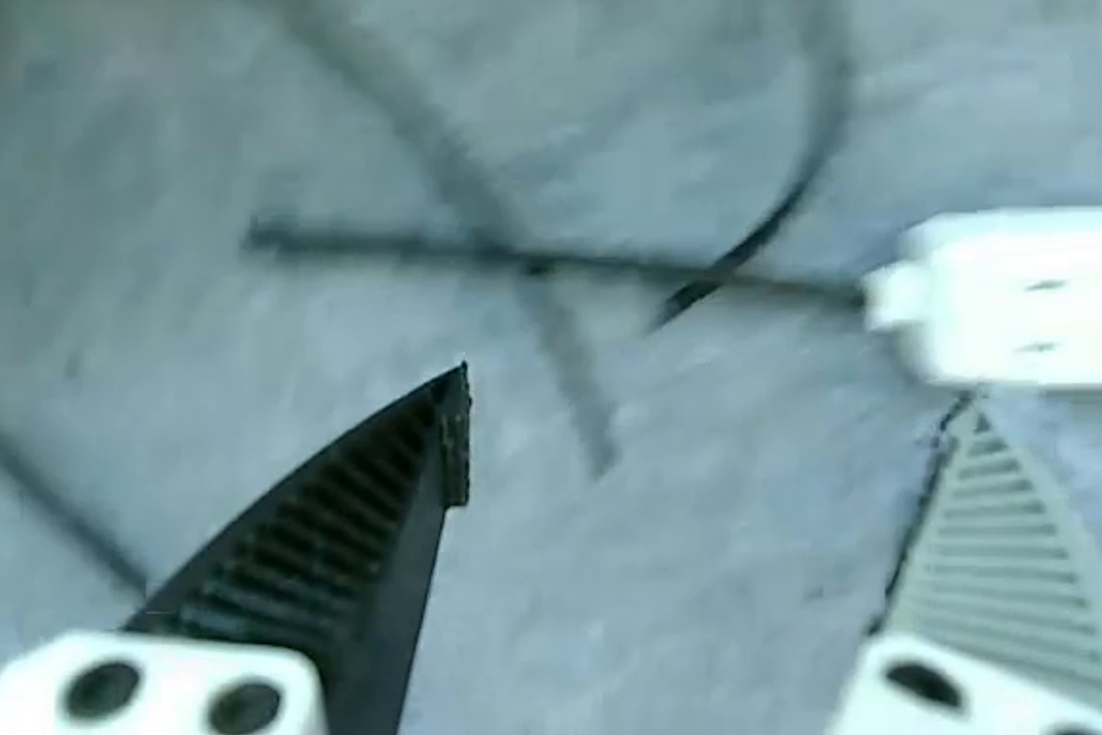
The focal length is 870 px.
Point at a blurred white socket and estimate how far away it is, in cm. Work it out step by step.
Location: (1018, 299)
Edge pixels: (994, 210), (994, 383)
Size in pixels = 383 - 210 = 173 px
Physical size: about 3.2 cm
Depth = focal length * physical size / size in pixels = 870 * 3.2 / 173 = 16.1 cm
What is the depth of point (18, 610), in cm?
21.6
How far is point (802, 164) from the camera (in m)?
0.17
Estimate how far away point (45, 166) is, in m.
0.18
